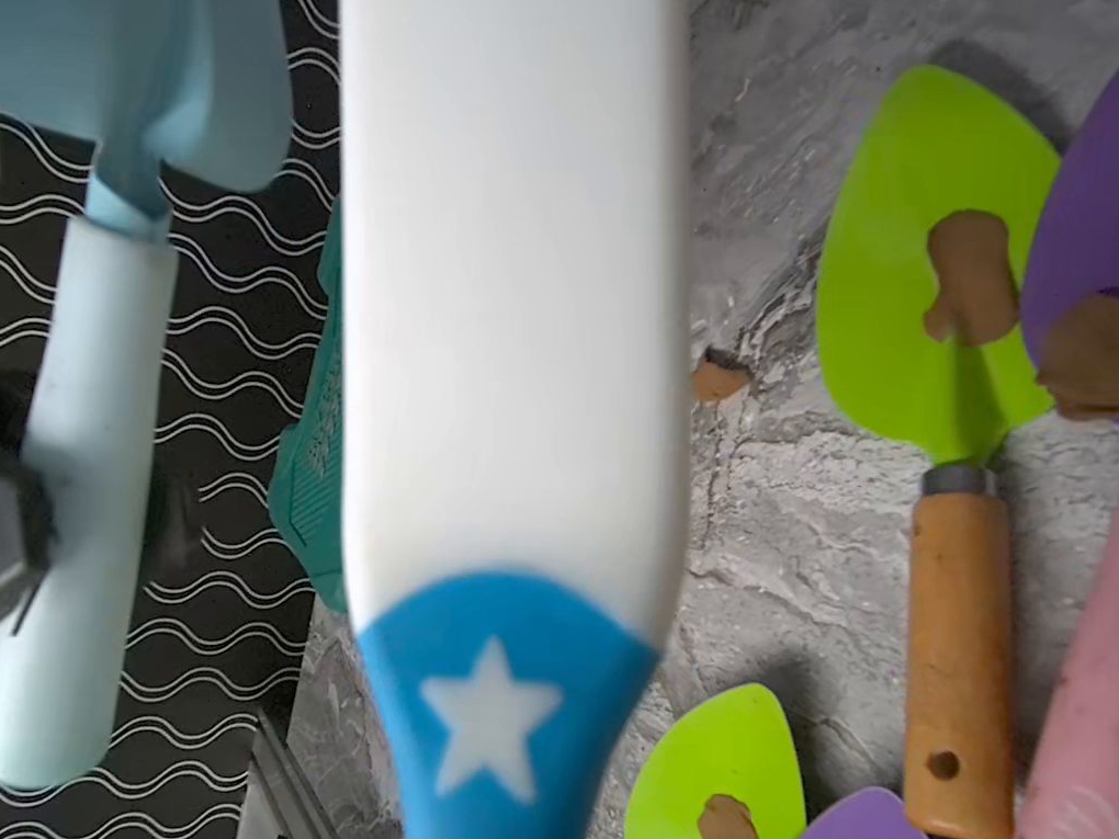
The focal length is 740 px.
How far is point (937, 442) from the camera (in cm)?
21.1
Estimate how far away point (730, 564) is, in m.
0.273
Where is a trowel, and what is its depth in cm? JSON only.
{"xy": [950, 177], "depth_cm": 21.2}
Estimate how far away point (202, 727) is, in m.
0.652
